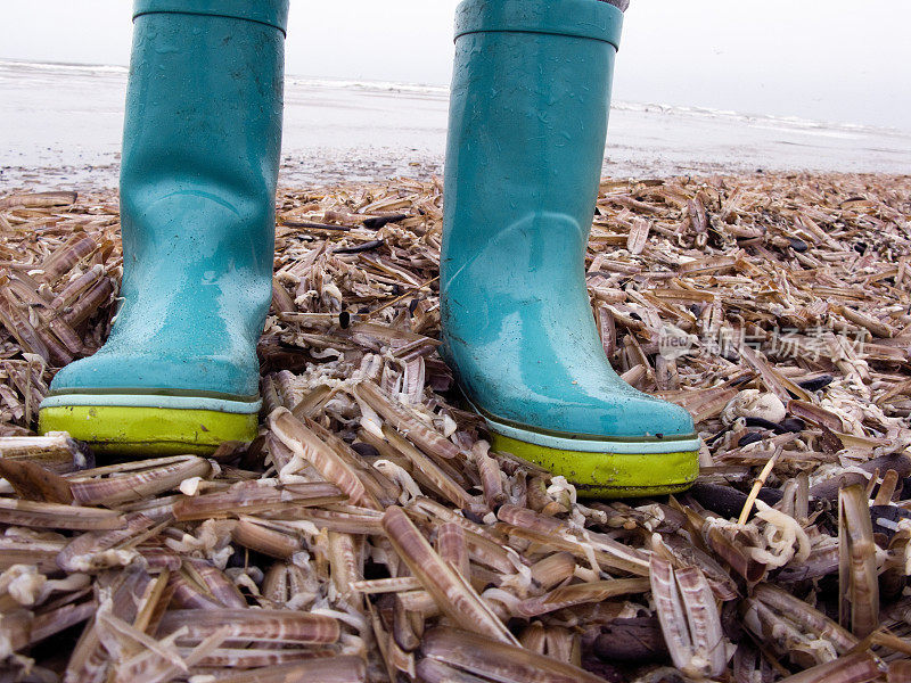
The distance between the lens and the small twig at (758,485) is 698 mm.
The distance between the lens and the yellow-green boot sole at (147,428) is 658 mm.
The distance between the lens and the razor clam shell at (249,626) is 554 mm.
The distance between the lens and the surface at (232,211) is 827 mm.
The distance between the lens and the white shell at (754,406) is 865 mm.
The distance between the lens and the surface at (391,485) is 658 mm.
